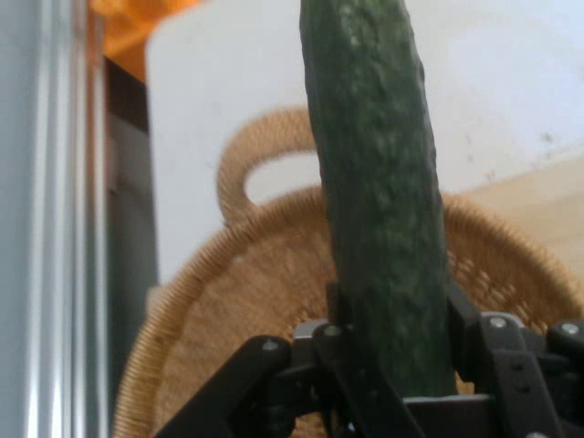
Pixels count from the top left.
Give me the direct distance from point (209,88) to the basket seen at (229,309). Answer: 22.6 centimeters
Is the basket seen at (229,309) nearer the camera than the cucumber seen at (380,192) is? (Y/N) Answer: N
Which is nearer to the camera, would you say: point (130,199) or point (1,329)? Answer: point (1,329)
Work out how far point (535,130) is from point (130,199). Answer: 56.0 centimeters
What is the Euclidean distance between the cucumber seen at (380,192) and point (140,209)? Answer: 67.4 centimeters
Given point (140,209) and point (535,130), return the one closer to the camera. Answer: point (535,130)
